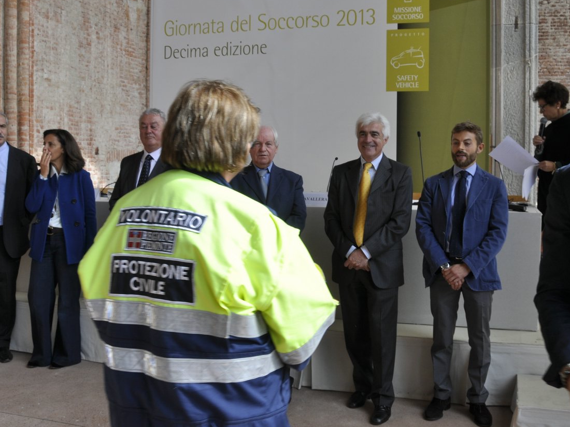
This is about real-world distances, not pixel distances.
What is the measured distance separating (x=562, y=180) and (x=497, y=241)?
195 centimetres

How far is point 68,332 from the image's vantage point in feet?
15.3

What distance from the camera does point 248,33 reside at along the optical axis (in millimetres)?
6009

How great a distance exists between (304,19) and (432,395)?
3.89 metres

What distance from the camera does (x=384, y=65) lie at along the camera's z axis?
5.55m

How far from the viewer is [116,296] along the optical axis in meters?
1.46

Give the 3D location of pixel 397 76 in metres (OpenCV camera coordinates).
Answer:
(1.11, -1.35, 5.55)

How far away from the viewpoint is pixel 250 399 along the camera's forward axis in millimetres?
1417

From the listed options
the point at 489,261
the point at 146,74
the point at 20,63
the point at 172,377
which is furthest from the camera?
the point at 146,74

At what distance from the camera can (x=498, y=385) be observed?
359cm

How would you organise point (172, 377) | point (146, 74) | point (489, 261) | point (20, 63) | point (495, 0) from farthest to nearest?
point (146, 74), point (20, 63), point (495, 0), point (489, 261), point (172, 377)

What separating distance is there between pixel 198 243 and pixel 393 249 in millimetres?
2398

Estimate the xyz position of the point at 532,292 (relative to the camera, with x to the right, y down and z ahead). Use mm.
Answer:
(1678, 538, 3780)

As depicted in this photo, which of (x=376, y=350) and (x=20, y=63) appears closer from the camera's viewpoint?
(x=376, y=350)

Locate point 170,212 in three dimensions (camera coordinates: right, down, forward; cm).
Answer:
(-27, 0, 139)

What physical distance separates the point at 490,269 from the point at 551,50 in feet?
30.6

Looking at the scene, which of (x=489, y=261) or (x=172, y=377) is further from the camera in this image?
(x=489, y=261)

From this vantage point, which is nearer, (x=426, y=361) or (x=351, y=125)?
(x=426, y=361)

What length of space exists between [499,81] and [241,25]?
271 centimetres

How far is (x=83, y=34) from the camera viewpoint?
31.3 ft

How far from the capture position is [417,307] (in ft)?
13.5

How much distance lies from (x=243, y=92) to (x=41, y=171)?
10.9ft

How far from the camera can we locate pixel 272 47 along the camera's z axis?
5.91 m
